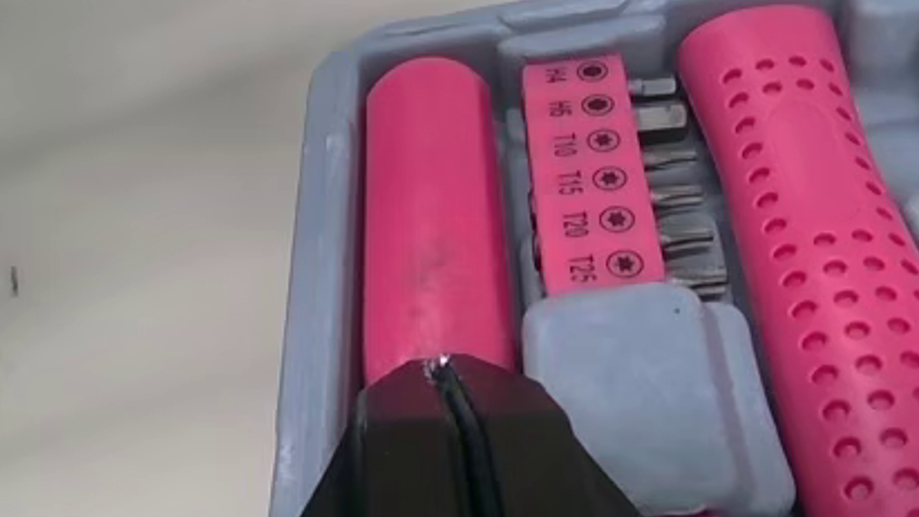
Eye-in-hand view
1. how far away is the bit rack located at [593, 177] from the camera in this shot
About 0.130 meters
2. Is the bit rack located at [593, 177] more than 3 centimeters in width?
No
